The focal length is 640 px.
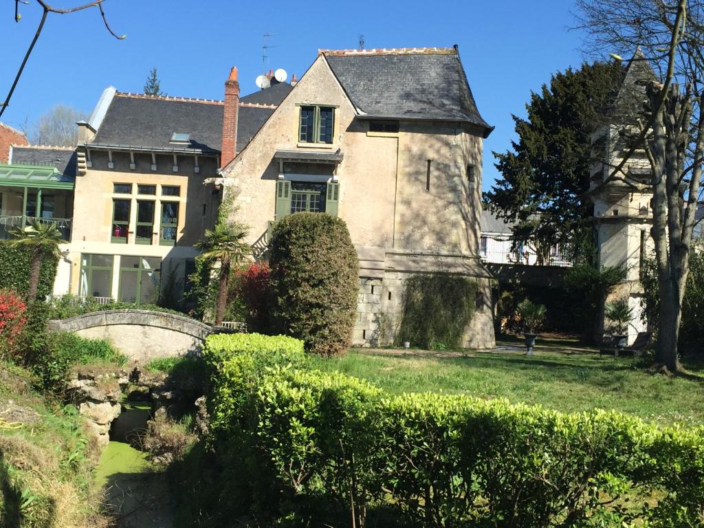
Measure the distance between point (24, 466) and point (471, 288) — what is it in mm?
15410

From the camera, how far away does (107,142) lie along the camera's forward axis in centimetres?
2588

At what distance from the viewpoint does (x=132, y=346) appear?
59.3ft

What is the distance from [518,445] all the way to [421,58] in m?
21.4

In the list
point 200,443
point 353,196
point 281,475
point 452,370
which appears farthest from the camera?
point 353,196

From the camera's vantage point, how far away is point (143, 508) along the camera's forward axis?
11102 mm

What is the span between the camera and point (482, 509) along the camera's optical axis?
5590 mm

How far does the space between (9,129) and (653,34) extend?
31.1m

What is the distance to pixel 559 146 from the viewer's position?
27656 mm

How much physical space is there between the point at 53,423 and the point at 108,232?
14.4 meters

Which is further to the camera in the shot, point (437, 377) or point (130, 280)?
point (130, 280)

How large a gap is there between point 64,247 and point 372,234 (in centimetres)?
1266

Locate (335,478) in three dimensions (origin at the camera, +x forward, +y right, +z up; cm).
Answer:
(656, -17, -219)

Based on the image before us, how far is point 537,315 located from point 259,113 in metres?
15.1

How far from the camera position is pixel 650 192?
23.4m

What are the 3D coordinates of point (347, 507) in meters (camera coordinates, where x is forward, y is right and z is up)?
(6.46, -0.04, -2.44)

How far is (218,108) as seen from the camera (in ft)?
95.1

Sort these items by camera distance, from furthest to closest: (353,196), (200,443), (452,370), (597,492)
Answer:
1. (353,196)
2. (452,370)
3. (200,443)
4. (597,492)

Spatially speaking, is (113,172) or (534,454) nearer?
(534,454)

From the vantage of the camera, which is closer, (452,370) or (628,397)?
(628,397)

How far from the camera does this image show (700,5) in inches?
545

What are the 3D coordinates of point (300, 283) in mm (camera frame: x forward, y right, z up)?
(15047, -1196, -457)

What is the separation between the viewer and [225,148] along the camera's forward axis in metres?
24.4
